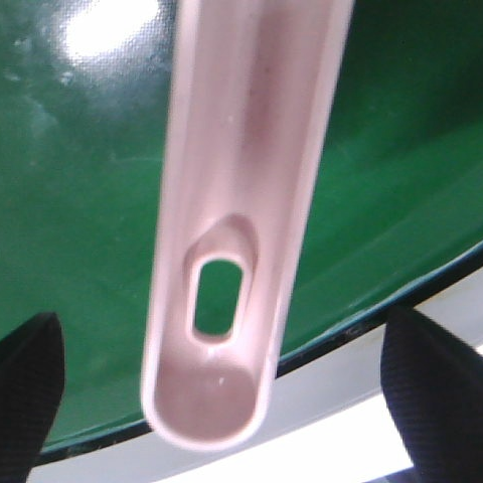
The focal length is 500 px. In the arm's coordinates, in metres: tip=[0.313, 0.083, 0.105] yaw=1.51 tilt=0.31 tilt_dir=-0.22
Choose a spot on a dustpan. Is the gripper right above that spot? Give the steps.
Dustpan: pixel (236, 151)
Spot straight below the gripper: (225, 326)
Gap right in the image ≈ 0.001 m
Gap up in the image ≈ 0.028 m
Image right, in the arm's axes = (cos(yaw), sin(yaw)) = (cos(1.51), sin(1.51)) = (0.061, 0.998)
Image up, in the arm's axes = (-sin(yaw), cos(yaw)) = (-0.998, 0.061)
Move = gap right × image right + gap up × image up = 0.001 × (0.061, 0.998) + 0.028 × (-0.998, 0.061) = (-0.028, 0.003) m
Target = tip + move = (0.313, 0.083) + (-0.028, 0.003) = (0.285, 0.086) m
Distance to move = √((-0.028)² + 0.003²) = 0.028 m
Lined up (within 0.02 m)? 0.028 ≥ 0.02, so no
